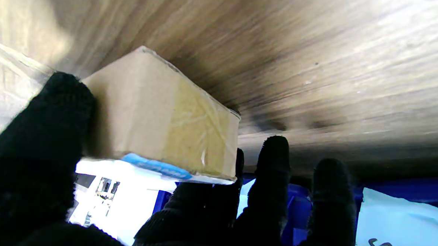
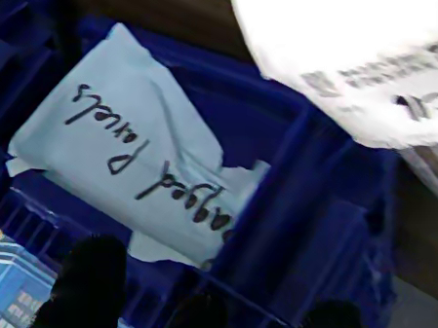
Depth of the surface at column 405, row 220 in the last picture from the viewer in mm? 370 mm
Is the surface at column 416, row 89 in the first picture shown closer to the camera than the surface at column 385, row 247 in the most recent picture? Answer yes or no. yes
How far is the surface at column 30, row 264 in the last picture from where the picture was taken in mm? 546 mm
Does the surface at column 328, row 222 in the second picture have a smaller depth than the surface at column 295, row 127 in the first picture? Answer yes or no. no
